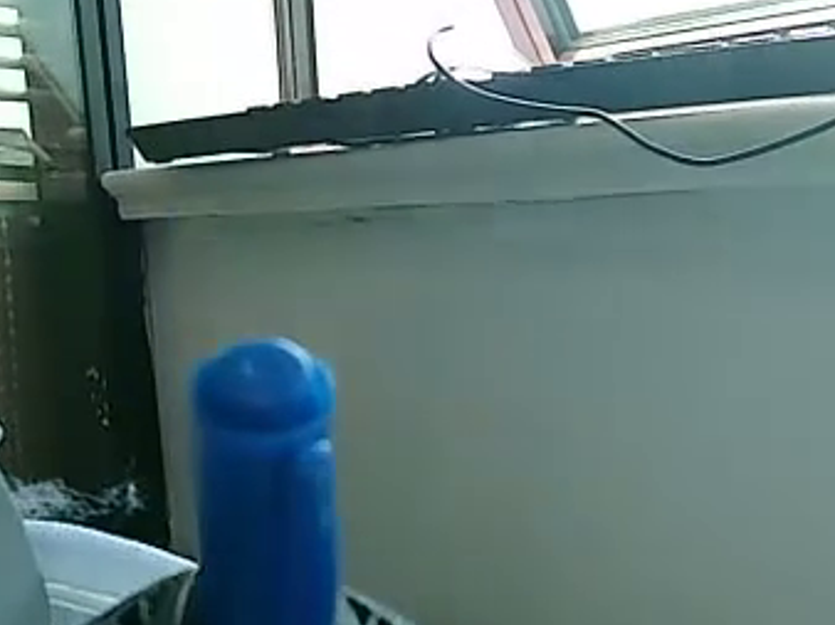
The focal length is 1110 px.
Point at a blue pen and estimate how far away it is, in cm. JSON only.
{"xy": [265, 584], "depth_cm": 11.3}
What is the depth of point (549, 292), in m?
0.536
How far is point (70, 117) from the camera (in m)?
0.759
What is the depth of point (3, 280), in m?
0.740
